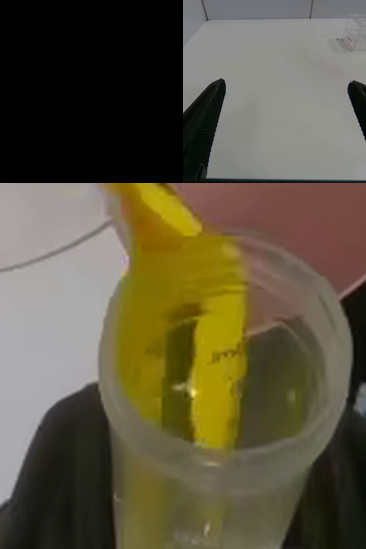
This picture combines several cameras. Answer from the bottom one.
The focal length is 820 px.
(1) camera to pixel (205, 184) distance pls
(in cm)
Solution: about 28.6 centimeters
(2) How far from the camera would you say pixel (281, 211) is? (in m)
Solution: about 0.292 meters
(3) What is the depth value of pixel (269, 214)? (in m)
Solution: about 0.291 meters
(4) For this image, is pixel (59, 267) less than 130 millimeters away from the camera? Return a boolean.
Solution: false
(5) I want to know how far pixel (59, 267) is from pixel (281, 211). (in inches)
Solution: about 3.2 inches
